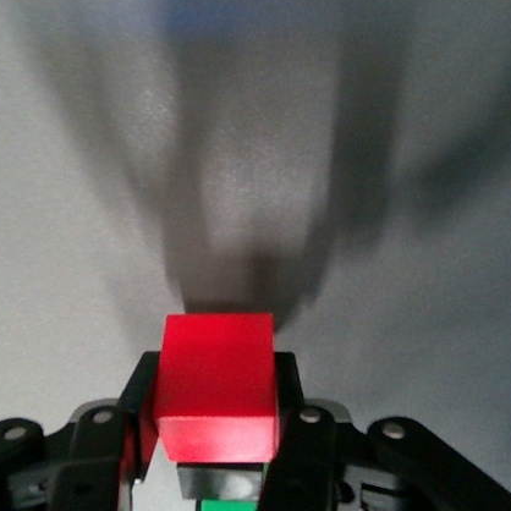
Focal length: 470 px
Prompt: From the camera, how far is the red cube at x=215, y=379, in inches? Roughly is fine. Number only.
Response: 5

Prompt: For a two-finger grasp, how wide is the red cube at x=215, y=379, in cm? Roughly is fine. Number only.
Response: 3

